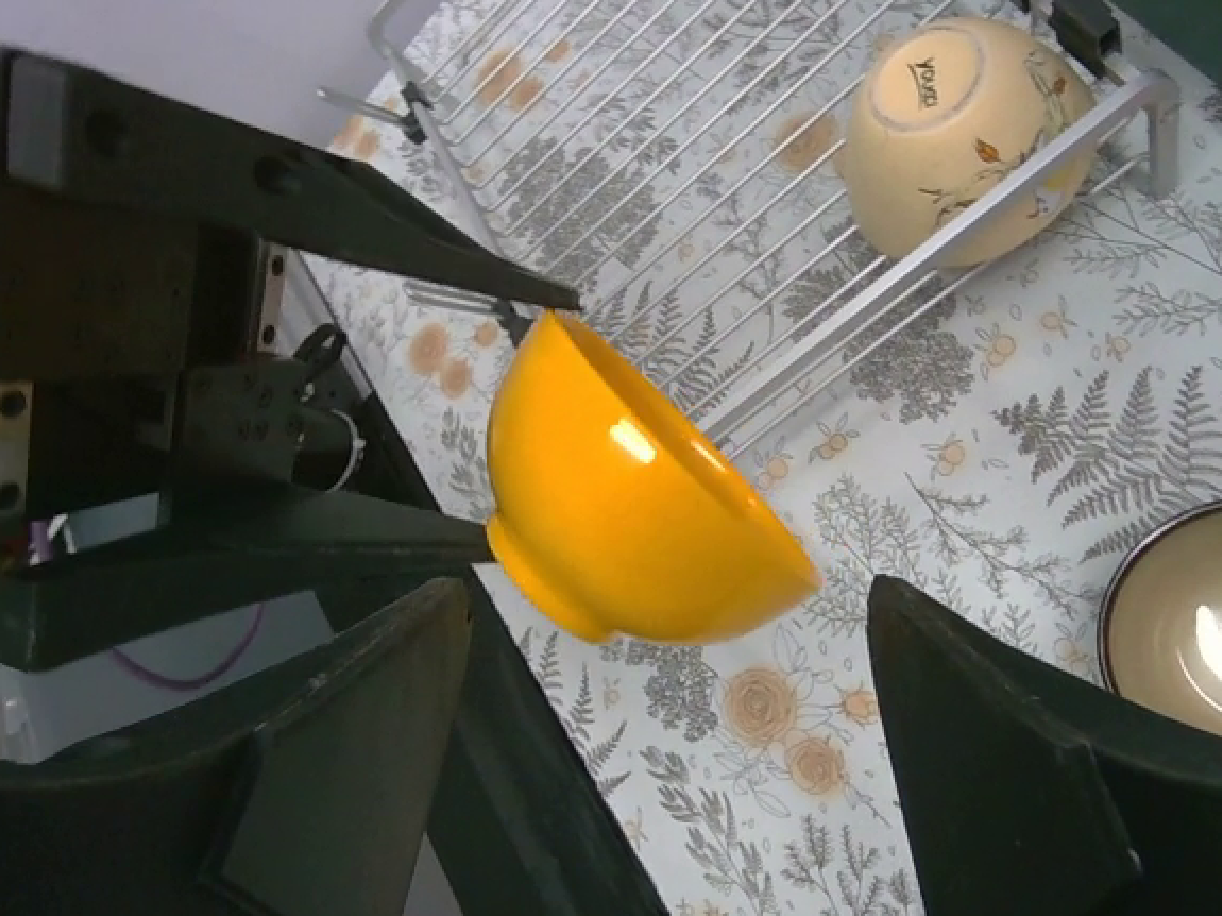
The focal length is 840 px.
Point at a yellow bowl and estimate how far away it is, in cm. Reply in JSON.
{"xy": [628, 530], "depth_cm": 19.5}
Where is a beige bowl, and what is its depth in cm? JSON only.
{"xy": [959, 103], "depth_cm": 33.4}
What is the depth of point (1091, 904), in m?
0.070
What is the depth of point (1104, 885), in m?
0.068
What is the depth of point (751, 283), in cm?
49.2
